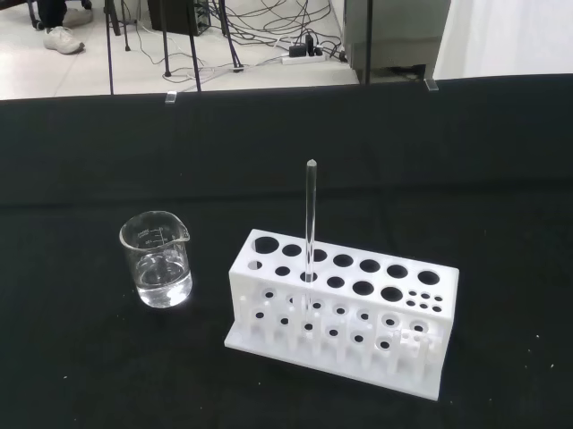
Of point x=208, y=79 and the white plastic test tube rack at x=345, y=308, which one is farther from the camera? point x=208, y=79
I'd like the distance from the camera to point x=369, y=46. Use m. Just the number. 2.42
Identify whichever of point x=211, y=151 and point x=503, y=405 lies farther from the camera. point x=211, y=151
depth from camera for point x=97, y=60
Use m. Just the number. 2.98
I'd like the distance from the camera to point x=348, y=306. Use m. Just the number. 0.54
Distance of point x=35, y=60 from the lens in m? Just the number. 3.00
